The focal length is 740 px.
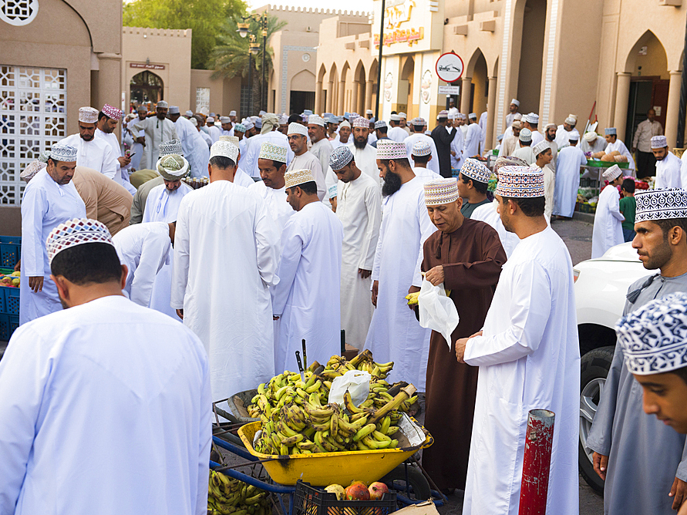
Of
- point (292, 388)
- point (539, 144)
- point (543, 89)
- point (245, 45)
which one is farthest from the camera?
point (245, 45)

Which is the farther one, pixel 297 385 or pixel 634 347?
pixel 297 385

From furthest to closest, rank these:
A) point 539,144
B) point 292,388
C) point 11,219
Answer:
point 539,144
point 11,219
point 292,388

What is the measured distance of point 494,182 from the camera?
518 inches

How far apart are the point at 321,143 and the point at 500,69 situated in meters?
12.8

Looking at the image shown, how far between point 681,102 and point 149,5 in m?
55.0

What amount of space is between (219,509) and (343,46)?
32.9 meters

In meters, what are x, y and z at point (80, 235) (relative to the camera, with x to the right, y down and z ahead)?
(-0.80, -0.07, 2.25)

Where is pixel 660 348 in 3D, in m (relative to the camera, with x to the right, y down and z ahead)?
(0.73, 0.21, 1.70)

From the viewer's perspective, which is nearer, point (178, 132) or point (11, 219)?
point (11, 219)

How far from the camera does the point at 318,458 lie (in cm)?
349

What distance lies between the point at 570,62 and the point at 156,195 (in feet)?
50.6

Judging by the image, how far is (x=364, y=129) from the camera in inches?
427

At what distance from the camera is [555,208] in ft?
51.3

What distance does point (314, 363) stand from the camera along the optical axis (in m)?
4.47

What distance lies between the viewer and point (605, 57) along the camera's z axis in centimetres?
1917

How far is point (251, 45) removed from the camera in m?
39.2

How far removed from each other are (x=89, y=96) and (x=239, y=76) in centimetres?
4143

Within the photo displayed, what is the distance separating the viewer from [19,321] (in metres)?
6.73

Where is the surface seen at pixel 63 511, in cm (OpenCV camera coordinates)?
(-82, 74, 215)

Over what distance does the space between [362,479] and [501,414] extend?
76 centimetres

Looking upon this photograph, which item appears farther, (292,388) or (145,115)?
(145,115)

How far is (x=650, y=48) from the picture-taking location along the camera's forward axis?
19902mm
